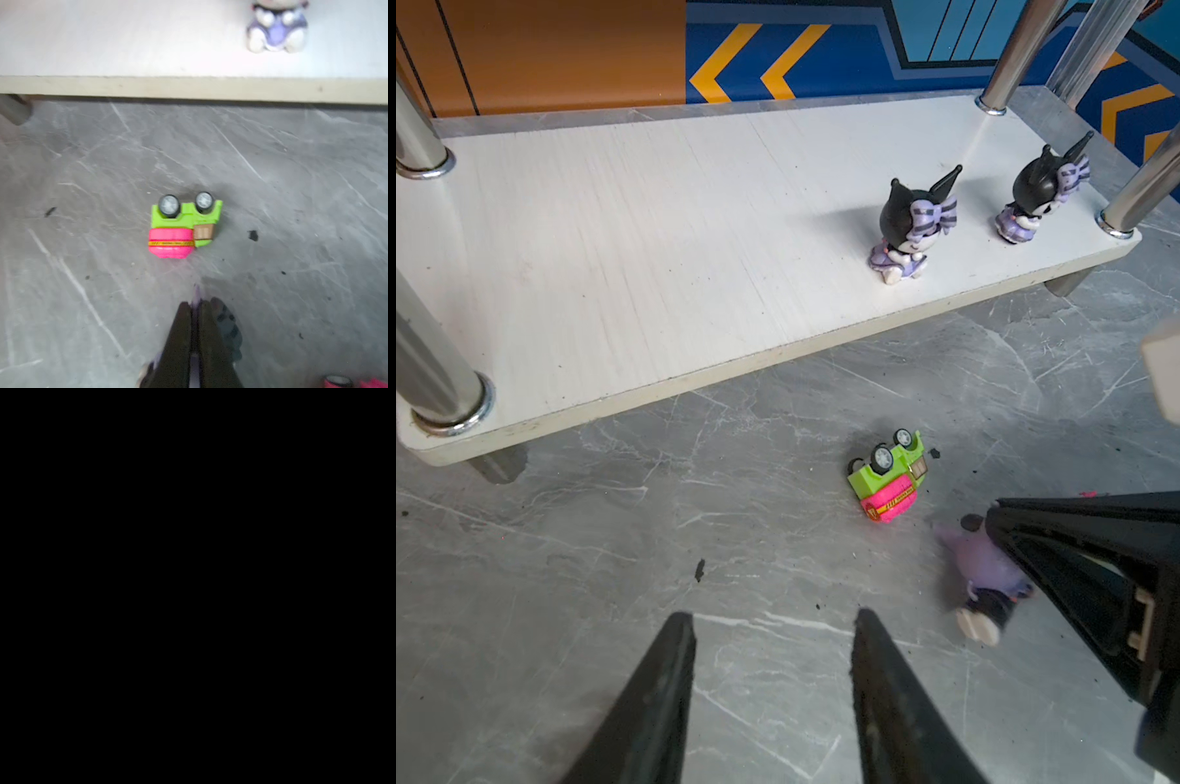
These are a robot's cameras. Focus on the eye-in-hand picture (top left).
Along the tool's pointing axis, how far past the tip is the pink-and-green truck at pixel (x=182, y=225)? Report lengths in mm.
53 mm forward.
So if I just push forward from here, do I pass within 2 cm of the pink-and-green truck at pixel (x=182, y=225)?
yes
